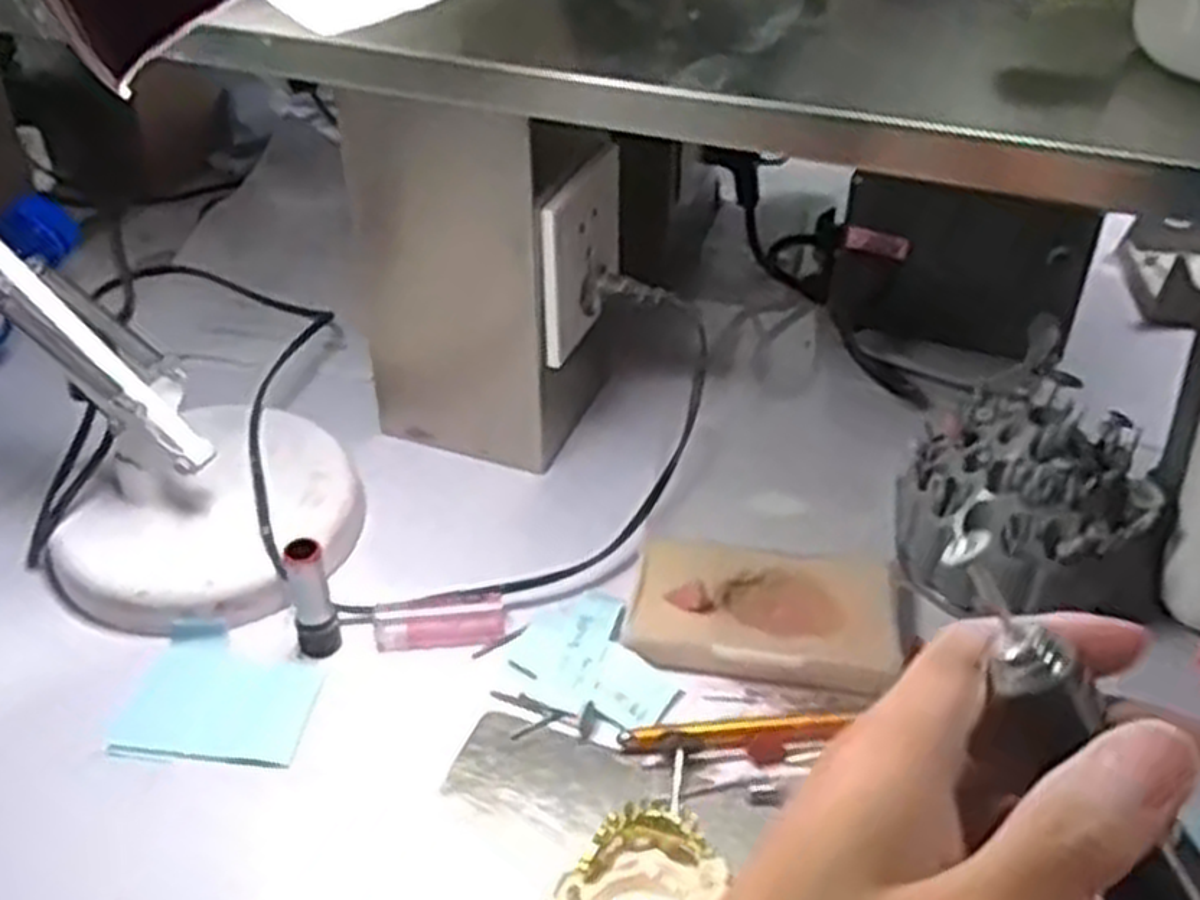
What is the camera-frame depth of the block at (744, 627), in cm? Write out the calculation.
Edge pixels: (627, 608), (903, 646)
Real size across the line of sight ≈ 12.4 cm
Apparent size = √((903 − 627)² + (646 − 608)²) = 279 px
Focal length ≈ 1140 px
Distance from the camera = focal length × real size / apparent size = 1140 × 12.4 / 279 = 50.7 cm
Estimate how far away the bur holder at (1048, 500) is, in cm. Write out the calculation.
Edge pixels: (893, 504), (1169, 504)
Real size across the line of sight ≈ 12.6 cm
Apparent size = 1169 − 893 = 276 px
Distance from the camera = focal length × real size / apparent size = 1140 × 12.6 / 276 = 52.0 cm
